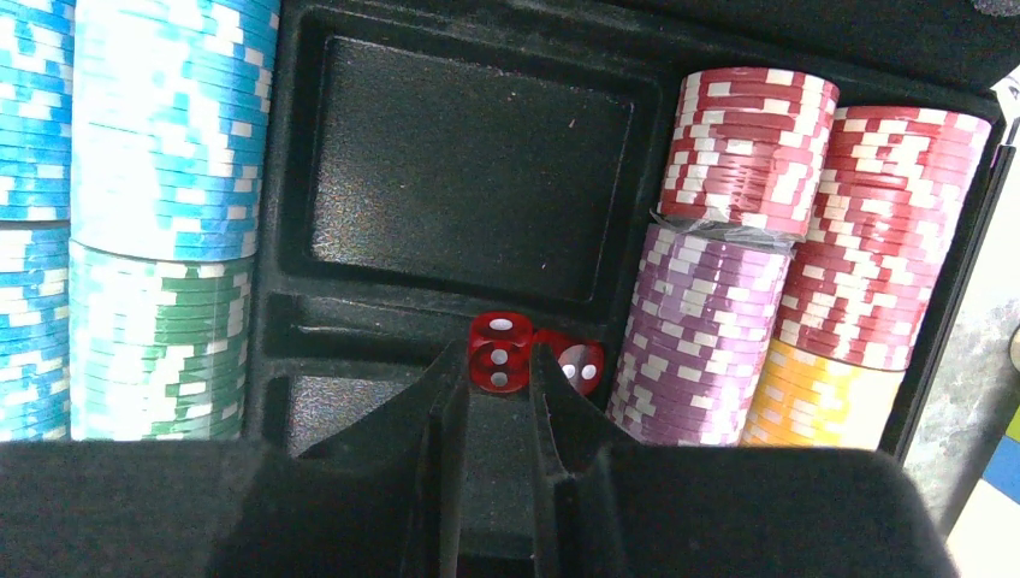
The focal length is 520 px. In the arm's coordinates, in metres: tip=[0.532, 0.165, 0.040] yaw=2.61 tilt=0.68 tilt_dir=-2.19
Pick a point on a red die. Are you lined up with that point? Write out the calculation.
Red die: pixel (579, 354)
Where the gripper would land if it went straight down: (497, 331)
Gap right in the image ≈ 0.024 m
Gap up in the image ≈ -0.003 m
Image right, in the arm's axes = (cos(yaw), sin(yaw)) = (cos(2.61), sin(2.61)) = (-0.862, 0.507)
Image up, in the arm's axes = (-sin(yaw), cos(yaw)) = (-0.507, -0.862)
Move = gap right * image right + gap up * image up = 0.024 * (-0.862, 0.507) + (-0.003) * (-0.507, -0.862) = (-0.019, 0.015) m
Target = tip + move = (0.532, 0.165) + (-0.019, 0.015) = (0.513, 0.180) m
Distance to move = sqrt((-0.019)^2 + 0.015^2) = 0.024 m
Lined up (within 0.02 m)? 0.024 >= 0.02, so no
